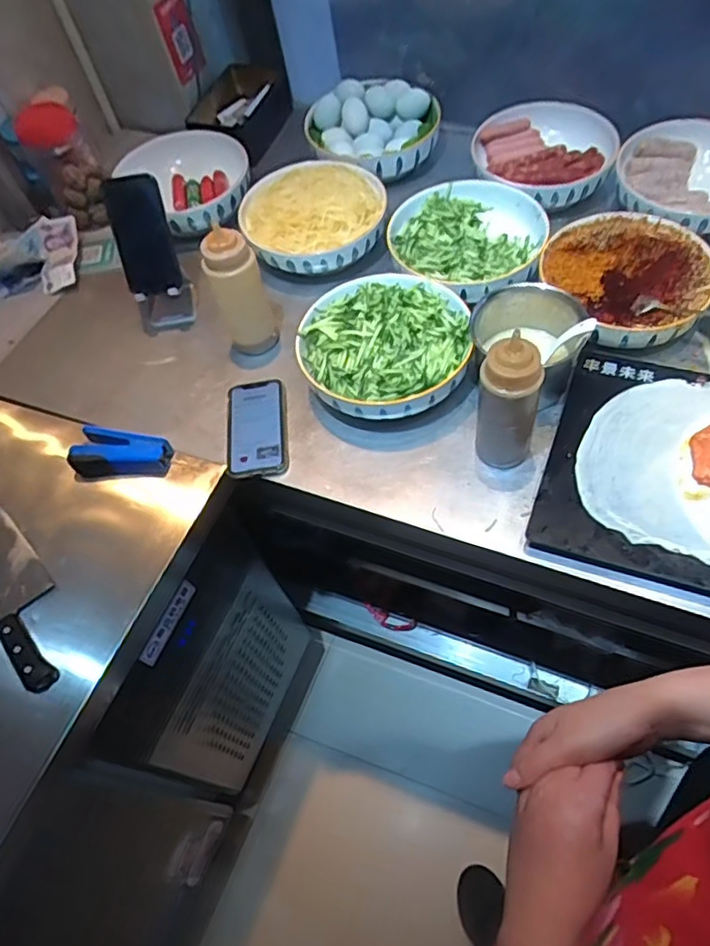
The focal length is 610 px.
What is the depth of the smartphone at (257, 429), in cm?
80.9
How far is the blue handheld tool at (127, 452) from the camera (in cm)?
78.5
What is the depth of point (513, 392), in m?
0.67
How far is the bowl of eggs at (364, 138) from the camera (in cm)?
104.4
